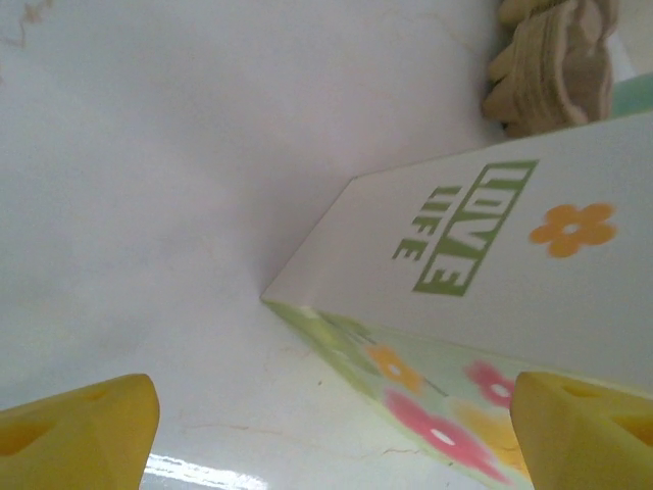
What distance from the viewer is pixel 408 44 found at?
32.1 centimetres

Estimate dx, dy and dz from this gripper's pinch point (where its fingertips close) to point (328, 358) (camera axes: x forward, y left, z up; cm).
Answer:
(15.6, 0.1, -3.6)

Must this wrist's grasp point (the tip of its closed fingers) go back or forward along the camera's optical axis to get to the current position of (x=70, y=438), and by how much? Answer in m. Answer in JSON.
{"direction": "back", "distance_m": 0.028}

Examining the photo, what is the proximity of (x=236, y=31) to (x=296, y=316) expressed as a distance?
0.171 m

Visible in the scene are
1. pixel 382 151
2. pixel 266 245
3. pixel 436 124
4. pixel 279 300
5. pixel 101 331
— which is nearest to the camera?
pixel 101 331

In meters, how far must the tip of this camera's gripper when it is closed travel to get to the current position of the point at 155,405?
0.043

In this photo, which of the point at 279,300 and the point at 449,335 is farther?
the point at 279,300

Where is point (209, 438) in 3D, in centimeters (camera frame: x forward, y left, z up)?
(22.0, 6.5, -10.7)

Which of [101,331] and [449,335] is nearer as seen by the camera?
[449,335]

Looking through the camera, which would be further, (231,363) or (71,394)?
(231,363)

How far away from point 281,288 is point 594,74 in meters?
0.355

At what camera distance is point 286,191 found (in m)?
0.252

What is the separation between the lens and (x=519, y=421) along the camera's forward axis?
93 millimetres

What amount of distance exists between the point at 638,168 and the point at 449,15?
0.284 meters

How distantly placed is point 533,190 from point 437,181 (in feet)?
0.182

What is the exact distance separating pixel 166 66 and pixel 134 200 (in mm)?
74

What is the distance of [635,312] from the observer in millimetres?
102

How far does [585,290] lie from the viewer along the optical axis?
0.115 m

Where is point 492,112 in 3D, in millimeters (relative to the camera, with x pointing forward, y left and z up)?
(369, -153, 122)

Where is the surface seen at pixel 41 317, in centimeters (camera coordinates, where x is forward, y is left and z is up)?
(17.8, 12.8, -3.3)

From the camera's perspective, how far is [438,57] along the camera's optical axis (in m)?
0.342

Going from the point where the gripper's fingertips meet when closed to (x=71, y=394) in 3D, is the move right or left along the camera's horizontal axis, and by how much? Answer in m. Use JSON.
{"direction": "left", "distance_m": 0.054}

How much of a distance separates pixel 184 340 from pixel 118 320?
0.113ft

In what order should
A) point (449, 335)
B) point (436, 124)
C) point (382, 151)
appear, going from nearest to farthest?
point (449, 335) → point (382, 151) → point (436, 124)

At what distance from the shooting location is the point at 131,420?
84mm

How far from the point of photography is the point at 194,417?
215 millimetres

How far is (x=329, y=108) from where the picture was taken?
27.3cm
